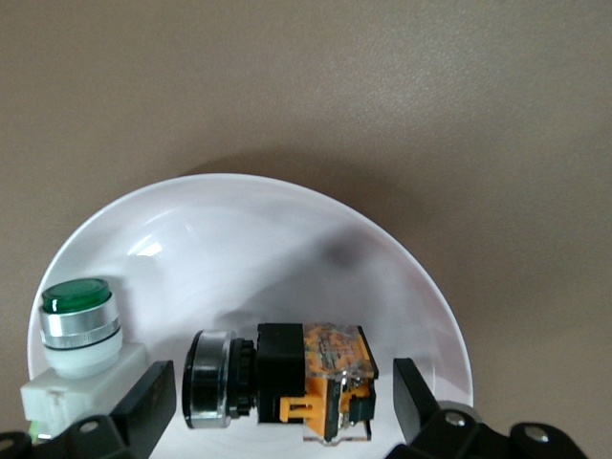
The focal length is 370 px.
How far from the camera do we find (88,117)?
0.497 feet

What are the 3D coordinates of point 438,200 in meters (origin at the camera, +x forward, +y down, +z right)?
(0.144, -0.012, 0.051)

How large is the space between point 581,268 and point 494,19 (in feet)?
0.325

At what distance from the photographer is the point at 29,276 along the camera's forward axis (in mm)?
172

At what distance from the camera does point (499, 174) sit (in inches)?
5.47

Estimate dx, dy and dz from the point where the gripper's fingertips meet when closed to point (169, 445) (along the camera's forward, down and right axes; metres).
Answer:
(0.017, 0.046, -0.058)

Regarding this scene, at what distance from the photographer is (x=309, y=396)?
12.6cm

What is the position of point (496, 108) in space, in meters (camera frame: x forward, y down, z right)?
(0.134, -0.045, 0.069)

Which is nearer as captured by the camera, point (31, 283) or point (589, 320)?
point (589, 320)

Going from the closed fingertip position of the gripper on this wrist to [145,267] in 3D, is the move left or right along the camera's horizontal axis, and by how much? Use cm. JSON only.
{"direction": "left", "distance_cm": 5.9}

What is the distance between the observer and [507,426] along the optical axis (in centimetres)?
16.3

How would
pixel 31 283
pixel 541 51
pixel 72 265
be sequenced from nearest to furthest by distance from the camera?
pixel 541 51 → pixel 72 265 → pixel 31 283

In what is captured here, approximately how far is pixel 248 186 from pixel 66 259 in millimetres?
80

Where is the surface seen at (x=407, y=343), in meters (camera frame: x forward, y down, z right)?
(0.152, 0.046, 0.041)

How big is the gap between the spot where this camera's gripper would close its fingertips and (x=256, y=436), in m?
0.042

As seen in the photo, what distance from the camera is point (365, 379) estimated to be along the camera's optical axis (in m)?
0.128

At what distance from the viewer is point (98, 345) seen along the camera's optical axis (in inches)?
5.67

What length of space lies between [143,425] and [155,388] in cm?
1.3

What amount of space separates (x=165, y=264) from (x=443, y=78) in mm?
132

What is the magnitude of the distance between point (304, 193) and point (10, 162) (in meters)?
0.133

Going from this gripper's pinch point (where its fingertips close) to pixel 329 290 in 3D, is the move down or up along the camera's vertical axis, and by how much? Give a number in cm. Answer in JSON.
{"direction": "up", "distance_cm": 3.5}

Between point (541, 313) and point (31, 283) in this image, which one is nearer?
point (541, 313)

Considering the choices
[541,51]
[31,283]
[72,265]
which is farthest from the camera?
[31,283]

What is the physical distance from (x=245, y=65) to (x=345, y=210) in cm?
6.8

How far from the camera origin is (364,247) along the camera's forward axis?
5.59 inches

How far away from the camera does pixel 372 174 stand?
0.474ft

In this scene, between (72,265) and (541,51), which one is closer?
(541,51)
